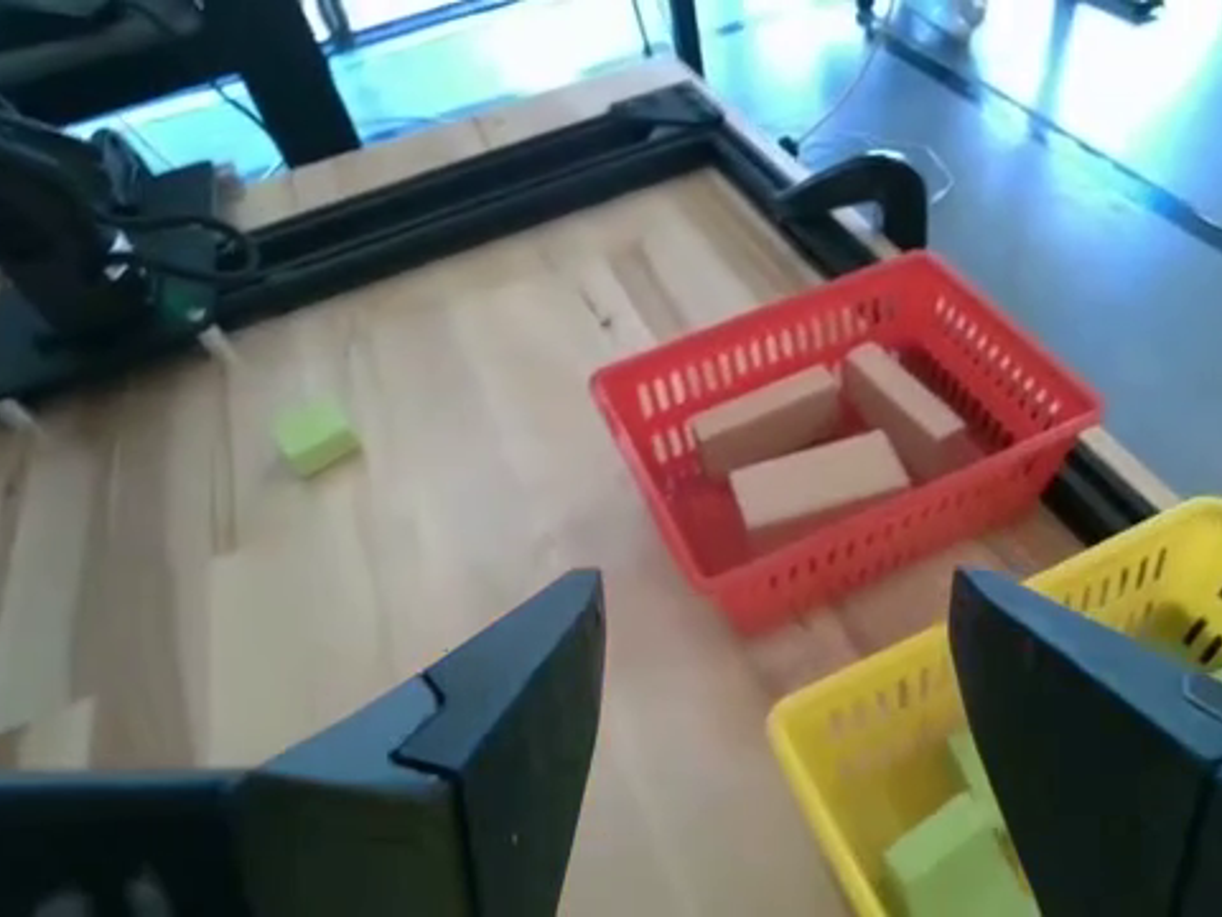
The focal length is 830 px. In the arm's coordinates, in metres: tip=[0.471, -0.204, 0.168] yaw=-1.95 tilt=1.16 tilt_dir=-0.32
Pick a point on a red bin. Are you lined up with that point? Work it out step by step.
Red bin: pixel (843, 459)
Where the gripper would land if it went straight down: below the picture
Gap right in the picture ≈ 0.023 m
Gap up in the picture ≈ 0.152 m
Picture right, in the arm's axes = (cos(yaw), sin(yaw)) = (cos(-1.95), sin(-1.95)) = (-0.370, -0.929)
Picture up, in the arm's axes = (-sin(yaw), cos(yaw)) = (0.929, -0.370)
Move = gap right × picture right + gap up × picture up = 0.023 × (-0.370, -0.929) + 0.152 × (0.929, -0.370) = (0.133, -0.078) m
Target = tip + move = (0.471, -0.204) + (0.133, -0.078) = (0.604, -0.282) m
Length of the move = √(0.133² + (-0.078)²) = 0.154 m
Lined up (within 0.02 m)? 0.154 ≥ 0.02, so no
